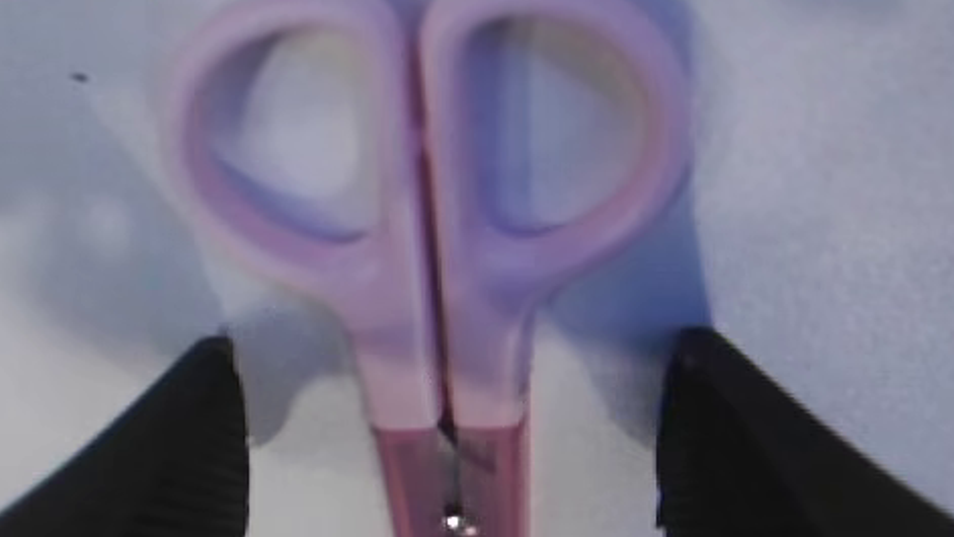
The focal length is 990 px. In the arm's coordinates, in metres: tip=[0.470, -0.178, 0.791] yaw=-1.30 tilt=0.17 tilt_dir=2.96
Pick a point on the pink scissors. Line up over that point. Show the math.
Pink scissors: pixel (438, 288)
Where the gripper would land: (447, 362)
Offset right in the picture ≈ -0.001 m
Offset up in the picture ≈ 0.014 m
Picture right, in the arm's axes = (cos(yaw), sin(yaw)) = (cos(-1.30), sin(-1.30)) = (0.267, -0.964)
Picture up, in the arm's axes = (-sin(yaw), cos(yaw)) = (0.964, 0.267)
Move = offset right × picture right + offset up × picture up = -0.001 × (0.267, -0.964) + 0.014 × (0.964, 0.267) = (0.013, 0.005) m
Target = tip + move = (0.470, -0.178) + (0.013, 0.005) = (0.483, -0.173) m
Distance to move = √(0.013² + 0.005²) = 0.014 m
Lined up already (within 0.02 m)? 0.014 < 0.02, so yes
